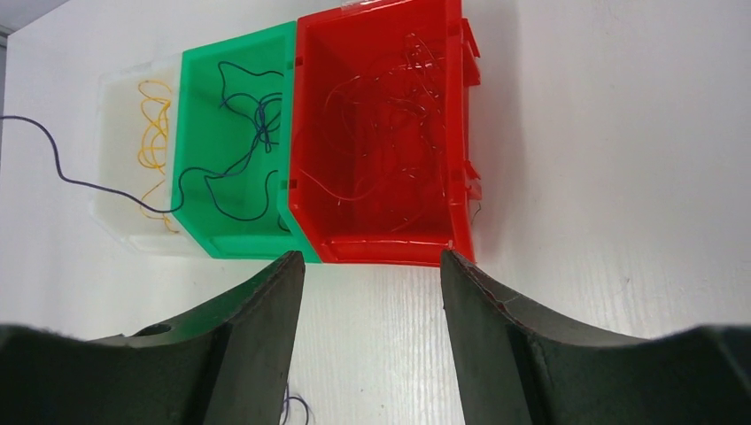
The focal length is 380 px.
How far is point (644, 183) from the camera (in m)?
0.25
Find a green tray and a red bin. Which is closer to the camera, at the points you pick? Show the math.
Green tray: pixel (217, 133), depth ≈ 35.3 cm
Red bin: pixel (384, 179), depth ≈ 31.9 cm
Depths: 31.9 < 35.3
Closer: red bin
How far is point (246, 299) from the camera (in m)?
0.09
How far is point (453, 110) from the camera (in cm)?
22.6
